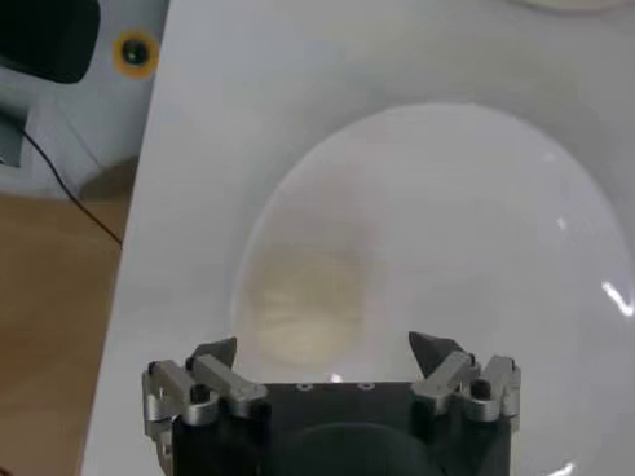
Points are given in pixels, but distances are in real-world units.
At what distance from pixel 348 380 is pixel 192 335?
12.1 centimetres

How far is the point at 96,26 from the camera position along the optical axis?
769mm

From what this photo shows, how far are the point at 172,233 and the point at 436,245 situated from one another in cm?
19.7

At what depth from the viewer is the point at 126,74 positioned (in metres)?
0.787

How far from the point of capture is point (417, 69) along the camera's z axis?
1.096 ft

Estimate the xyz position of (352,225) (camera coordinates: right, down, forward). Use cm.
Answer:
(2.6, -0.9, 31.8)

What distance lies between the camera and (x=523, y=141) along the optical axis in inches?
12.74

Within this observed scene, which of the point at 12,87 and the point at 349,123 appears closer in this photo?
the point at 349,123

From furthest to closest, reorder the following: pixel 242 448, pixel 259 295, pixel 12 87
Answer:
pixel 12 87 > pixel 259 295 > pixel 242 448

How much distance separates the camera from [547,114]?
13.82 inches

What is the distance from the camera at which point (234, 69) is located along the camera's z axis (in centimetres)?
31.3

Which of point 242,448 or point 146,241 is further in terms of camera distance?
point 146,241

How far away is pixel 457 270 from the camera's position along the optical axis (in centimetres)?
33.5

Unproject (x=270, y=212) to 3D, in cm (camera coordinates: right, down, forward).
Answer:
(-3.2, -1.7, 29.2)

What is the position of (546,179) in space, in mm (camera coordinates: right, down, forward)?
(175, -45, 332)

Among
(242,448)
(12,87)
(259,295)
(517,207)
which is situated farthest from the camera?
(12,87)

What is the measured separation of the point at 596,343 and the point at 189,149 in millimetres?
351

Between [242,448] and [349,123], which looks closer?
[242,448]

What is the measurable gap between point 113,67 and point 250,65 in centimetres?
60.1

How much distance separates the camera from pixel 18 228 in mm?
1047

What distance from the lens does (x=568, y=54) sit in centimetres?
35.4

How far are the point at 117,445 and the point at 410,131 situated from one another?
0.308 meters

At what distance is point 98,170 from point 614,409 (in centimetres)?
86.9
